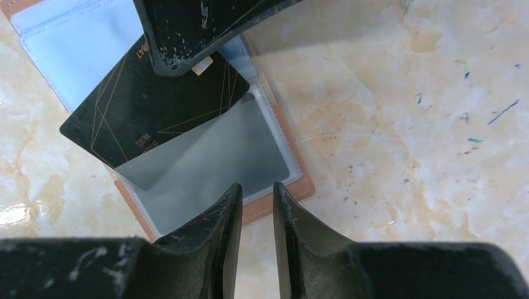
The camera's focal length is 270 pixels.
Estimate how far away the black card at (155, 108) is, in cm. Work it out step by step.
Real size: about 4.4 cm
Opposite edges: (114, 67), (180, 133)
Size in pixels = sqrt((180 - 114)^2 + (133 - 67)^2) = 93 px
Distance from the camera = focal length * real size / size in pixels = 270 * 4.4 / 93 = 12.8 cm
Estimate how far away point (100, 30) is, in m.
0.128
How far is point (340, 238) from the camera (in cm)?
7.8
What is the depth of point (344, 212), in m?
0.178
